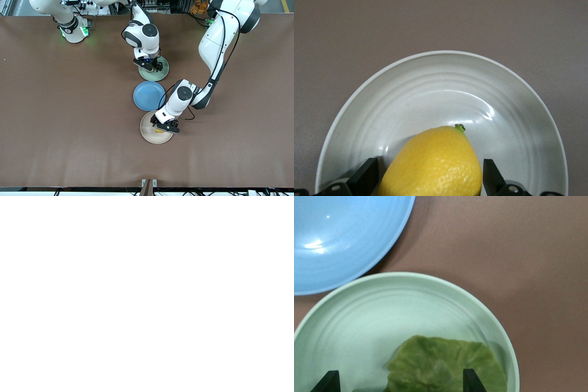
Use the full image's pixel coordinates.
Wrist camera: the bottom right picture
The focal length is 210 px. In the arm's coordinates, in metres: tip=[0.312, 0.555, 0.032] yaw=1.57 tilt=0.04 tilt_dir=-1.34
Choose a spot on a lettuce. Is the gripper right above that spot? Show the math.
Lettuce: at (430, 385)
Where the gripper would land: (404, 361)
Error right in the image ~ 0.023 m
Error up in the image ~ -0.025 m
Image right, in the arm's axes = (cos(yaw), sin(yaw)) = (cos(1.57), sin(1.57)) = (0.001, 1.000)
Image up, in the arm's axes = (-sin(yaw), cos(yaw)) = (-1.000, 0.001)
Move = error right * image right + error up * image up = 0.023 * (0.001, 1.000) + (-0.025) * (-1.000, 0.001) = (0.025, 0.023) m
New position = tip + move = (0.312, 0.555) + (0.025, 0.023) = (0.337, 0.578) m
Distance to move = sqrt(0.025**2 + 0.023**2) = 0.034 m
Lined up (within 0.02 m)? 0.034 >= 0.02, so no
